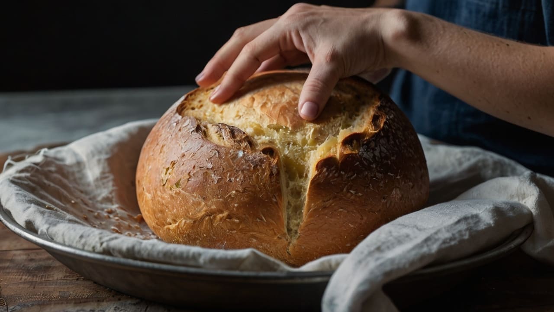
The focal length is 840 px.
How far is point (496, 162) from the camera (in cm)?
86.2
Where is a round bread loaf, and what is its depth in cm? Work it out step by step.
Position in the image: (280, 170)
Opposite edges: (136, 177), (424, 161)
Size in pixels = √((424 − 136)² + (177 − 161)²) = 288 px
Physical size ≈ 23.5 cm
Depth = focal length × physical size ÷ size in pixels = 840 × 23.5 ÷ 288 = 68.5 cm
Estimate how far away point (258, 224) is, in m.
0.67
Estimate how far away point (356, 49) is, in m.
0.72
